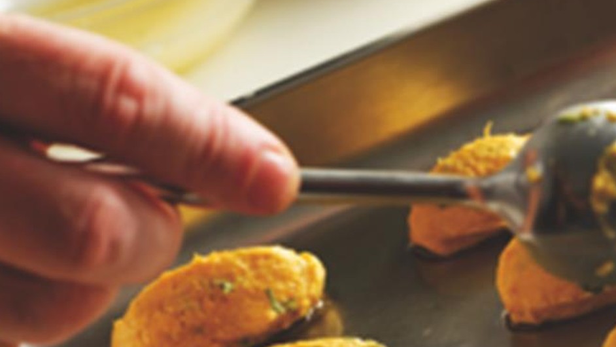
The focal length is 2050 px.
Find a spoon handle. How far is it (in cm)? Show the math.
Location: (363, 187)
Edges: (157, 190), (482, 187)
Apparent size = sqrt((482 - 157)^2 + (190 - 187)^2) = 325 px
Actual size: about 6.9 cm
Depth = focal length * actual size / apparent size = 2050 * 6.9 / 325 = 43.5 cm
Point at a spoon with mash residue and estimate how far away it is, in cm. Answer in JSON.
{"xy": [588, 192], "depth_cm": 45.1}
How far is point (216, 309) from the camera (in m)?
0.550
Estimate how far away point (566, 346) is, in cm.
52.8
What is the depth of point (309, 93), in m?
0.627
